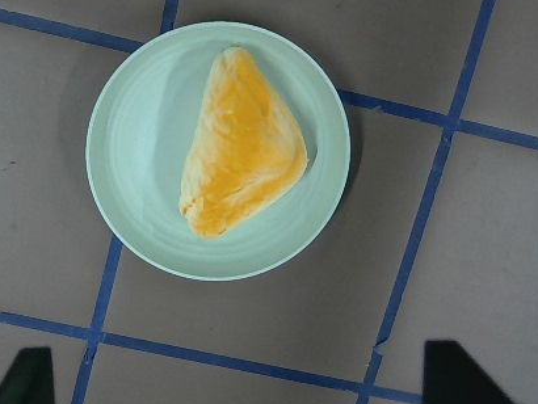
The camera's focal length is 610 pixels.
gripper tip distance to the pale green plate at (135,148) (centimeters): 31.9
